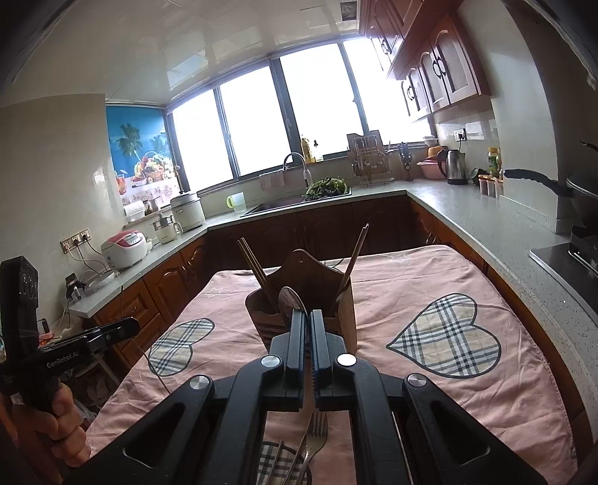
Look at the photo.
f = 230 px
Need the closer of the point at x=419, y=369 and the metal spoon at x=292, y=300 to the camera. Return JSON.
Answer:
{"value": "metal spoon at x=292, y=300"}
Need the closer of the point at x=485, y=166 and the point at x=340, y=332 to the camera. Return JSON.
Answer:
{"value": "point at x=340, y=332"}
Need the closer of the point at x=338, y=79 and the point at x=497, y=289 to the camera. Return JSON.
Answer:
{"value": "point at x=497, y=289"}
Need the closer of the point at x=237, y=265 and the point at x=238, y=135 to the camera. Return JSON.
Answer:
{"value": "point at x=237, y=265"}
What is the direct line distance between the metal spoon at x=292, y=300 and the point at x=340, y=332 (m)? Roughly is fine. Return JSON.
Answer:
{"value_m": 0.18}
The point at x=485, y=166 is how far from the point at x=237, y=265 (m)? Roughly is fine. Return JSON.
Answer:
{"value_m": 1.87}
